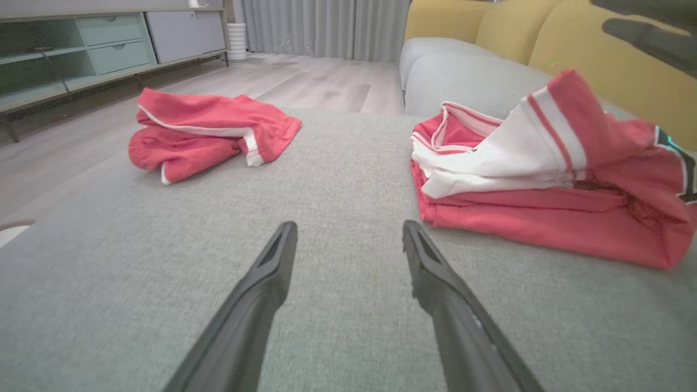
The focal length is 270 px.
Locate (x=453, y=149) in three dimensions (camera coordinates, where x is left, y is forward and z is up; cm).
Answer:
(-9.9, 25.0, 5.5)

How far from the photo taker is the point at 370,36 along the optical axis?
323.1 cm

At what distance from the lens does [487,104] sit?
0.623m

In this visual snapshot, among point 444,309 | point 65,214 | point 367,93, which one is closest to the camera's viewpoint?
point 444,309

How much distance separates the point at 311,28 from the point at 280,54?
20.42 inches

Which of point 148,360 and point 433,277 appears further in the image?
point 148,360

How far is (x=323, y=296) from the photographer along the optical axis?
0.550 ft

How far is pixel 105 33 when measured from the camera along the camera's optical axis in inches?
55.95

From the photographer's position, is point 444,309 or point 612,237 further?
point 612,237

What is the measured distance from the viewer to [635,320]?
6.19 inches

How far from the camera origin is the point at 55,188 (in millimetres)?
873

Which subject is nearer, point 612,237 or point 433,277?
point 433,277

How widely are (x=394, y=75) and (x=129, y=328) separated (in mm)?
2929

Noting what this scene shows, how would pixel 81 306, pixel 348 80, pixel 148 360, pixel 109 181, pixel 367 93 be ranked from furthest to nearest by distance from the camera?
pixel 348 80, pixel 367 93, pixel 109 181, pixel 81 306, pixel 148 360

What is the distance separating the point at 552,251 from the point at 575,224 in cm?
3.1

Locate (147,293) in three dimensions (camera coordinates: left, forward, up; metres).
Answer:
(0.130, 0.168, -0.055)

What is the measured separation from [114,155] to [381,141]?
125.3 centimetres

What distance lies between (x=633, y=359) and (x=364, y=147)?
0.276m

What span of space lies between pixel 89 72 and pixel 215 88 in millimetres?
721

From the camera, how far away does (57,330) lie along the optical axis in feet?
0.491

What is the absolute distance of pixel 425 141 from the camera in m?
0.270

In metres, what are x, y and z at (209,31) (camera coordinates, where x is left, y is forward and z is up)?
(1.205, 2.246, 1.530)

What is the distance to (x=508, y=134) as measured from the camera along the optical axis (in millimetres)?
200
